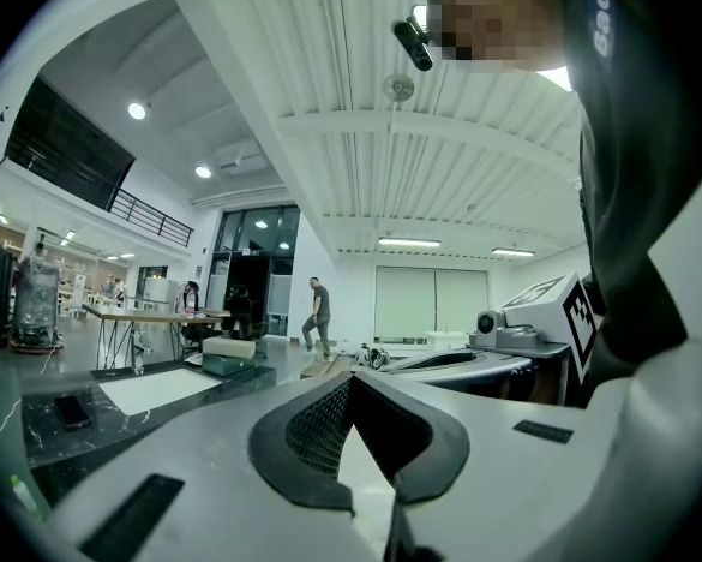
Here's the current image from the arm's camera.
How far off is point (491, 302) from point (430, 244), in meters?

~3.215 m

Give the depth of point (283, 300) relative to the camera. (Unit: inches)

I'd estimate 198.4 in.

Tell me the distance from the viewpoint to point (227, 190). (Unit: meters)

5.192 m or so.

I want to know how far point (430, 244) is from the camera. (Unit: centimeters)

It's roughly 335.6 cm from the lens.

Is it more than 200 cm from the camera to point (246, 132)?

Yes

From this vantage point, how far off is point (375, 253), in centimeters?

The camera is 504.5 cm from point (375, 253).

